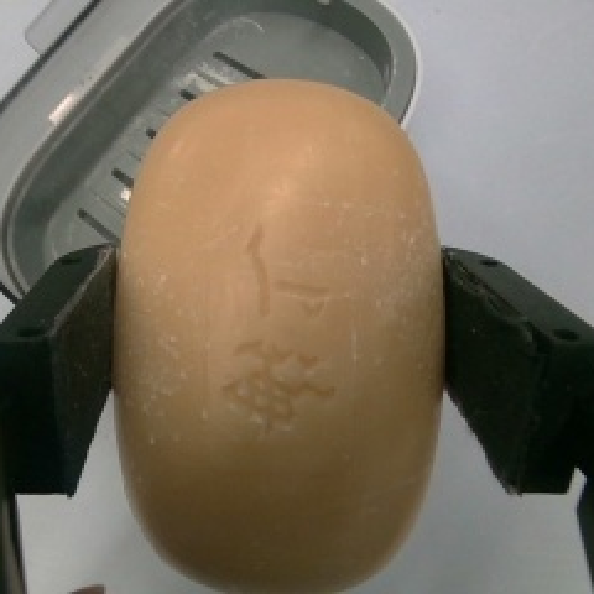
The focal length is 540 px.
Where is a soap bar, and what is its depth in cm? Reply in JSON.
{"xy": [278, 357], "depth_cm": 7.7}
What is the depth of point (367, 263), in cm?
8.1
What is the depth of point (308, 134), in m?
0.083
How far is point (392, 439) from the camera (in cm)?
8.2
